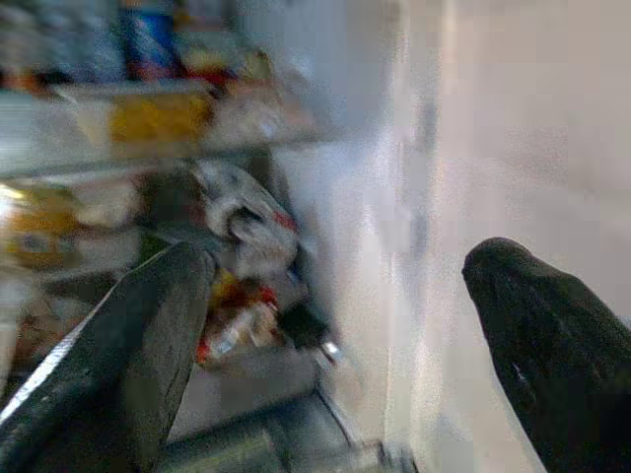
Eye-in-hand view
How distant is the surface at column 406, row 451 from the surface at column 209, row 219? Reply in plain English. Taking depth into account, the surface at column 209, row 219 and the surface at column 406, row 451 are 13.0 inches apart.
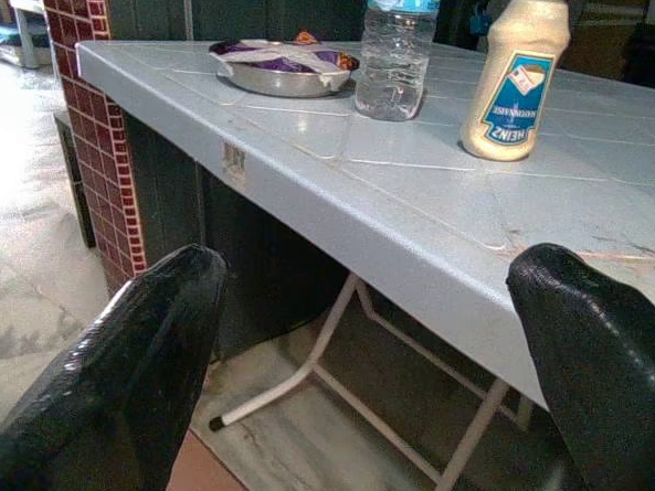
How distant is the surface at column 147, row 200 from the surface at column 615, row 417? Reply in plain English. Taking depth into account, the surface at column 615, row 417 and the surface at column 147, row 200 are 31.1 inches apart.
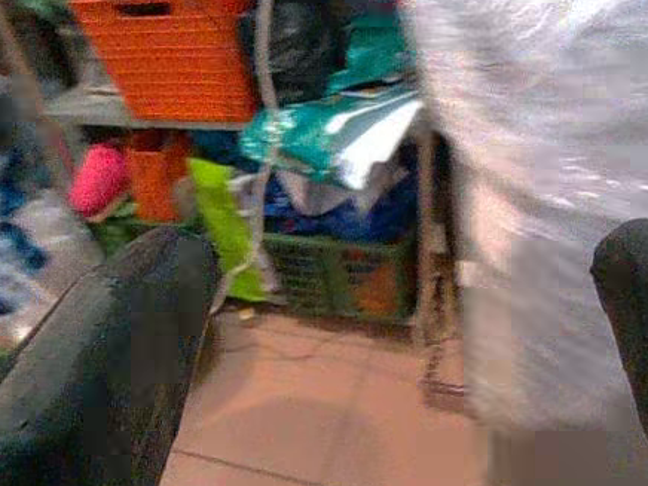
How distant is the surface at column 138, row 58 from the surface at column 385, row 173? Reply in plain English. Taking depth into account, the surface at column 385, row 173 and the surface at column 138, row 58 are 16.4 inches apart.
